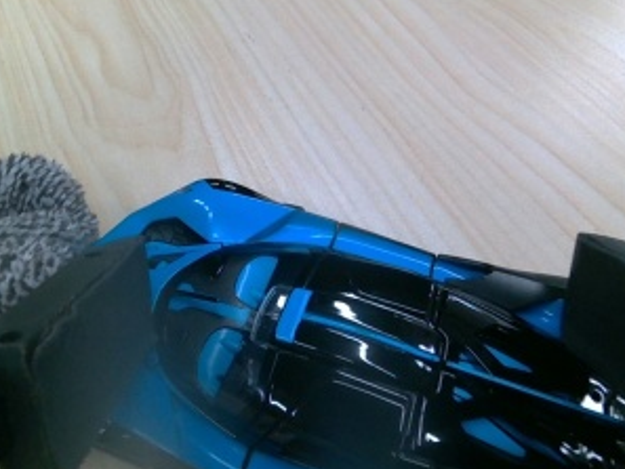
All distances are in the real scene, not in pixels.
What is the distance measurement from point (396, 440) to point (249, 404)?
1.07 inches

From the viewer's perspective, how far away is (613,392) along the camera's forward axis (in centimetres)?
7.5

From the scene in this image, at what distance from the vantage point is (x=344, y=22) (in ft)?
0.651

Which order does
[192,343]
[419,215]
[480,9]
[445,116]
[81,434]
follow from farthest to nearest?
[480,9] > [445,116] > [419,215] > [192,343] > [81,434]

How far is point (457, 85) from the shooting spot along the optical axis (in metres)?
0.175

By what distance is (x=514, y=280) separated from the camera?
0.314ft

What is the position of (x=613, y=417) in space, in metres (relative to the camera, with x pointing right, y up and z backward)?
(0.048, -0.029, -0.073)

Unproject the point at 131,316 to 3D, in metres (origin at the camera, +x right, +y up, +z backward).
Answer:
(-0.031, -0.014, -0.078)

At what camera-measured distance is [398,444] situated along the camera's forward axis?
0.078m

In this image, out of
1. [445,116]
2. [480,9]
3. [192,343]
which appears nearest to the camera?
[192,343]

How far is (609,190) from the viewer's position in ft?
0.484

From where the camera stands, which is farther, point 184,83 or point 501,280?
point 184,83

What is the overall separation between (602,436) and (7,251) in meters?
0.118

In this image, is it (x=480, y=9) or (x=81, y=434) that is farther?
(x=480, y=9)

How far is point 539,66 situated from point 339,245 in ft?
0.435

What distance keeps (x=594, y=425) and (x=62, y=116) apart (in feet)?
0.607

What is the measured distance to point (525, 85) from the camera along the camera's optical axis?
17.5 cm

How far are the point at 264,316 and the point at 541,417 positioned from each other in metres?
0.054

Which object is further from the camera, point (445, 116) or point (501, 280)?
point (445, 116)

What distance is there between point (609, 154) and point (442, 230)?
6.9 cm

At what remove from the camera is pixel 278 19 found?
0.200 meters

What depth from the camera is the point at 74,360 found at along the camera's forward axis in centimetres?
6.2

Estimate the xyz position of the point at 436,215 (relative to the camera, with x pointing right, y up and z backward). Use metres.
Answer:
(0.039, 0.006, -0.143)
